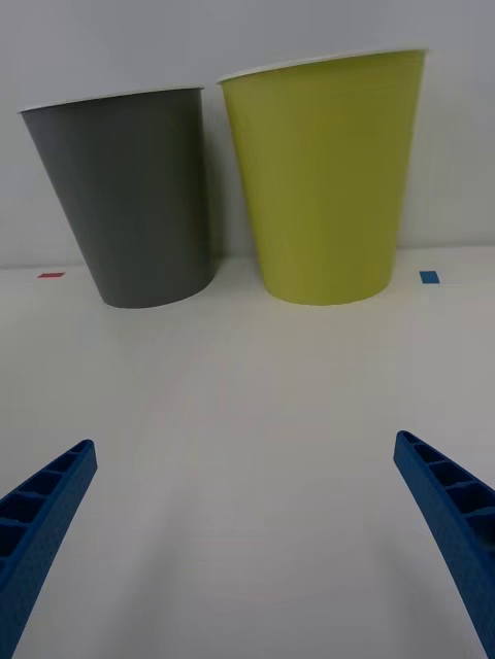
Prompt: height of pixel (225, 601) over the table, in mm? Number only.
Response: 0

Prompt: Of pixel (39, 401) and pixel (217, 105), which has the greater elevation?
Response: pixel (217, 105)

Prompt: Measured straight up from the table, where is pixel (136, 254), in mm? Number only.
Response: 71

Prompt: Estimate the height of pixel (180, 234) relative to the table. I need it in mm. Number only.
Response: 81

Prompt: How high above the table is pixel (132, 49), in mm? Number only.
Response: 280

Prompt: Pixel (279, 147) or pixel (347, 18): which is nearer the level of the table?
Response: pixel (279, 147)

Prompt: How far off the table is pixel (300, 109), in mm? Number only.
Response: 197

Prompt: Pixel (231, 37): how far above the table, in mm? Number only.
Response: 275

